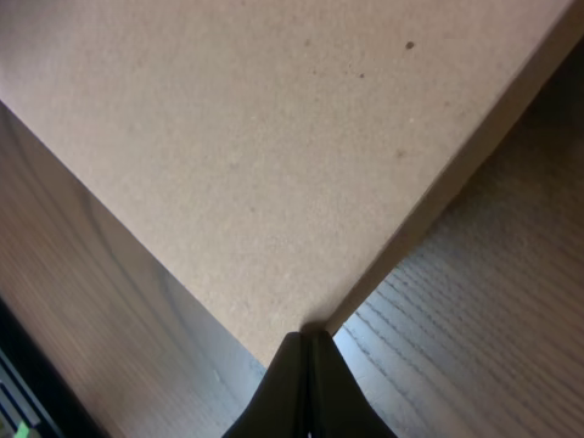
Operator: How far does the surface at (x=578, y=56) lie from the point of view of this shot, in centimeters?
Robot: 14 cm or so.
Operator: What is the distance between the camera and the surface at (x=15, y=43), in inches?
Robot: I'd say 5 in.
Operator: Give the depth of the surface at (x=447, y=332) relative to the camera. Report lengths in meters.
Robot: Looks like 0.18 m.
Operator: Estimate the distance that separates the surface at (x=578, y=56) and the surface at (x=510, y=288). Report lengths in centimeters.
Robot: I get 9 cm.
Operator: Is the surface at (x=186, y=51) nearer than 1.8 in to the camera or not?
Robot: No.
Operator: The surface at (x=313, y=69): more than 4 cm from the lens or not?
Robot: Yes.
